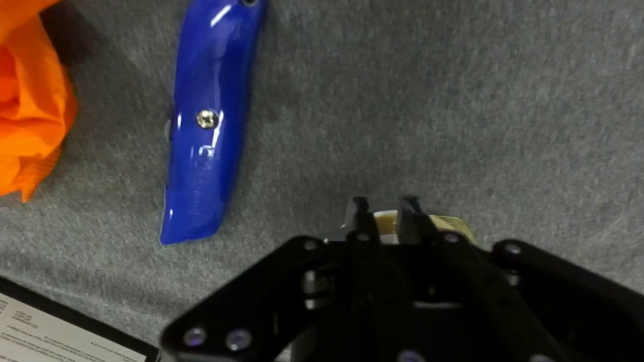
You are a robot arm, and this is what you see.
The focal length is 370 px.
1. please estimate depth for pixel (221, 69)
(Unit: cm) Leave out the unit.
15.6
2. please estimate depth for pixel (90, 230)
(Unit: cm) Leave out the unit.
21.4
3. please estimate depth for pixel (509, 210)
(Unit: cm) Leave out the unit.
21.8
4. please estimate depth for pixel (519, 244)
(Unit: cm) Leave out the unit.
12.1
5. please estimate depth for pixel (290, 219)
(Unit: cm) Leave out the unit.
21.6
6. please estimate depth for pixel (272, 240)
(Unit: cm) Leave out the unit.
22.5
